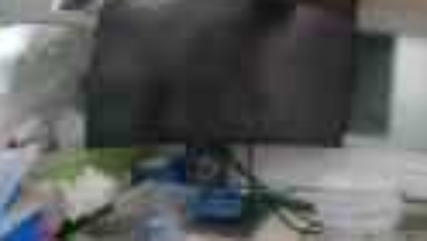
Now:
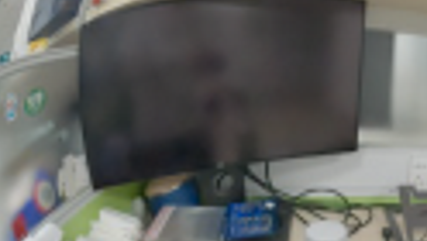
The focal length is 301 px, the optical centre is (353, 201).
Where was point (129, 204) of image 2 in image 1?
[117, 172]
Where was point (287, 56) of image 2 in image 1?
[276, 42]
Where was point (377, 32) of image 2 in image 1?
[375, 35]
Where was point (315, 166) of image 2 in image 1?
[301, 163]
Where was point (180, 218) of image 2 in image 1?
[157, 190]
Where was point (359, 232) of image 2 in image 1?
hidden
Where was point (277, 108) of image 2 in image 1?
[261, 91]
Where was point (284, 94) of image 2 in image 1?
[269, 78]
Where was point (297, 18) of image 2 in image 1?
[290, 8]
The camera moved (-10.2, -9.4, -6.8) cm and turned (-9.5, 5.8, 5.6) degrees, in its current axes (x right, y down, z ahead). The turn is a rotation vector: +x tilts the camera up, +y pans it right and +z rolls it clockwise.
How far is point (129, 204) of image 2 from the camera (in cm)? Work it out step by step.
Same point in image 1: (117, 172)
Lens distortion: too large to triangulate
Estimated depth ≈ 53.1 cm
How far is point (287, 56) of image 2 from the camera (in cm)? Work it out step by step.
Same point in image 1: (276, 42)
Lens distortion: too large to triangulate
Estimated depth ≈ 48.6 cm
